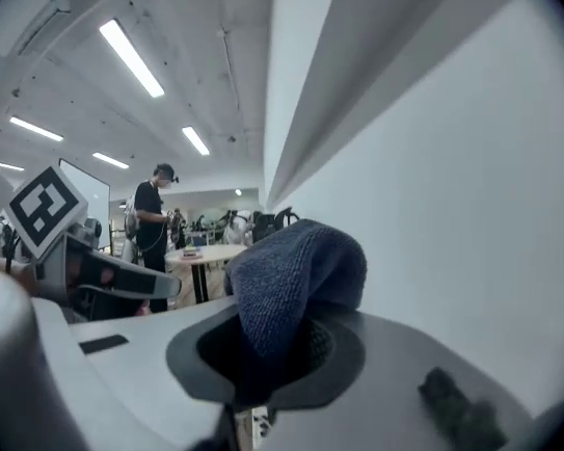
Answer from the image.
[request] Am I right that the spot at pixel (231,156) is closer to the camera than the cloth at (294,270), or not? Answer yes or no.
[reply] no
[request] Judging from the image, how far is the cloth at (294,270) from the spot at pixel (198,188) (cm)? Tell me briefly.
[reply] The 3D distance between the cloth at (294,270) and the spot at pixel (198,188) comes to 501.7 centimeters.
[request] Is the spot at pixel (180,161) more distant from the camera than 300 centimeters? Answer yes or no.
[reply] yes
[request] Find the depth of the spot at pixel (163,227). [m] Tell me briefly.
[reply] The distance from the camera to the spot at pixel (163,227) is 1.308 meters.
